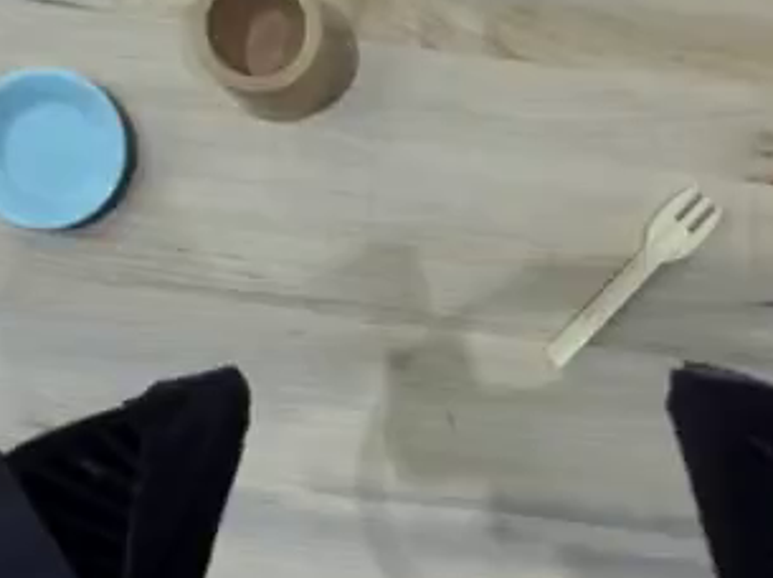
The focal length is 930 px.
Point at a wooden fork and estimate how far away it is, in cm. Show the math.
Location: (639, 277)
Endpoints: (548, 357), (708, 198)
Span in pixels = √((708 − 548)² + (357 − 198)²) = 226 px
Physical span ≈ 11.1 cm
Distance = focal length × physical span ÷ span in pixels = 930 × 11.1 ÷ 226 = 45.7 cm
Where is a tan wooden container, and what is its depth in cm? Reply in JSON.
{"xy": [259, 36], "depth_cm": 43.3}
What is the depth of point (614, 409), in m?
0.463
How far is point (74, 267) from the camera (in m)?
0.462
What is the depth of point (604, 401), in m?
0.463
